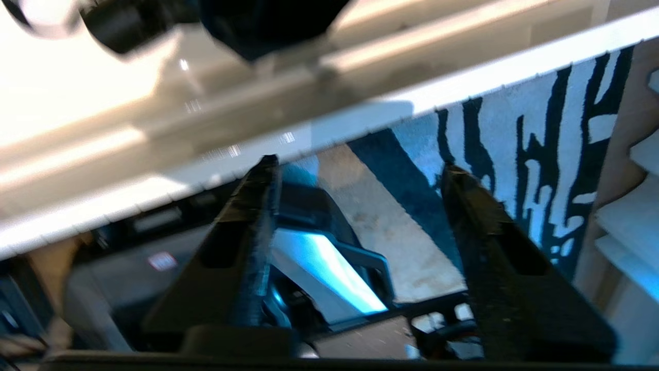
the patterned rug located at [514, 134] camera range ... 27 in
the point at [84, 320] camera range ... 19 in
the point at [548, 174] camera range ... 30 in
